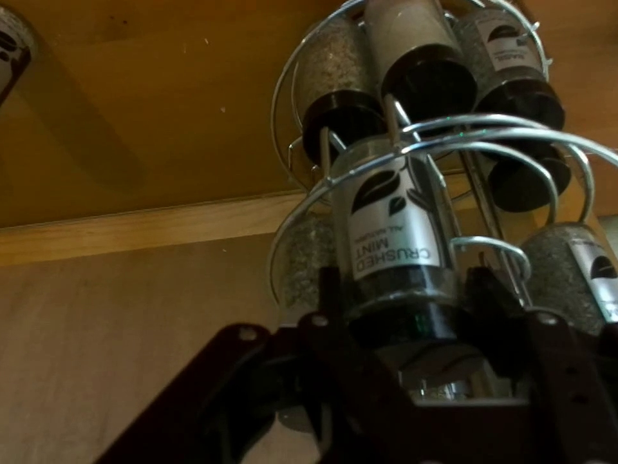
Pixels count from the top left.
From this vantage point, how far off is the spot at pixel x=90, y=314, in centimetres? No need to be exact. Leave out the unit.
37
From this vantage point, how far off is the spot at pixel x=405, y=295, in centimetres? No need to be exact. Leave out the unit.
14
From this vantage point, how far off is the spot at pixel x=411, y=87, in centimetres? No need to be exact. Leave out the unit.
21
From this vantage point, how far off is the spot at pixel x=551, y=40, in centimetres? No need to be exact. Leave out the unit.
31
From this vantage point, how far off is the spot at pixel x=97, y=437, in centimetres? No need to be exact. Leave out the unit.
31
